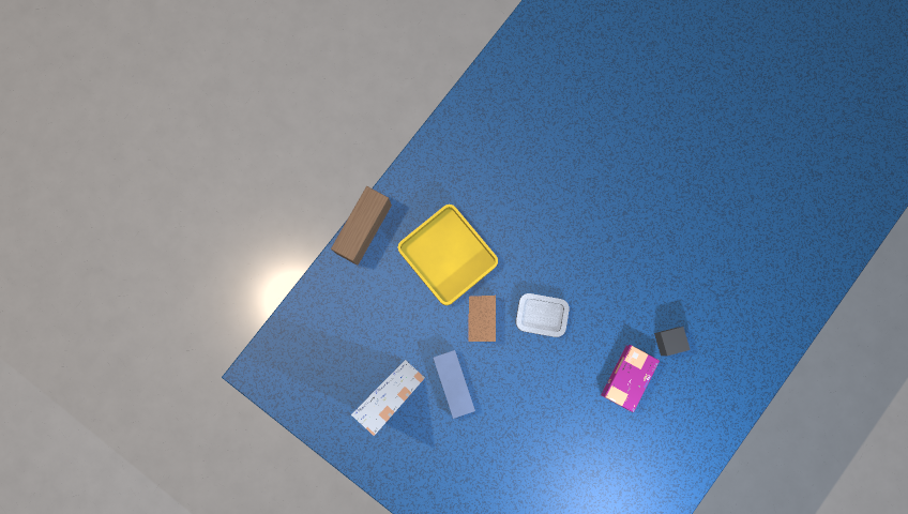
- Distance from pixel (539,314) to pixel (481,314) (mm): 96 mm
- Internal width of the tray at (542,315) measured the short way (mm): 46 mm
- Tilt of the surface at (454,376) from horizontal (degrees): 0°
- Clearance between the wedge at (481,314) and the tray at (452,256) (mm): 9 mm
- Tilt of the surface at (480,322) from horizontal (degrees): 38°
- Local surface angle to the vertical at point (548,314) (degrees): 90°
